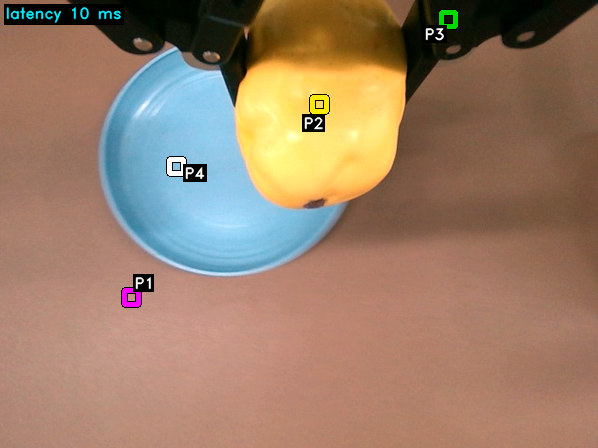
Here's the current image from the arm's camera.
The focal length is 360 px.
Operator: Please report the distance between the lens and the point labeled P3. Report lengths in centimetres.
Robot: 9.3
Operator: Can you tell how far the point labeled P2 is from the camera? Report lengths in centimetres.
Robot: 11.5
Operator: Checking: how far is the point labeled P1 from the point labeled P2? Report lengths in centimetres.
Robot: 23.2
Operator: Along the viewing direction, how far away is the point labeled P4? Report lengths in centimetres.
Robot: 28.8
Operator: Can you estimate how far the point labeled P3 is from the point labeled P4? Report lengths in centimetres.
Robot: 23.8
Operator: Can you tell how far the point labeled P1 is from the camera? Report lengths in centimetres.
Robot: 27.8
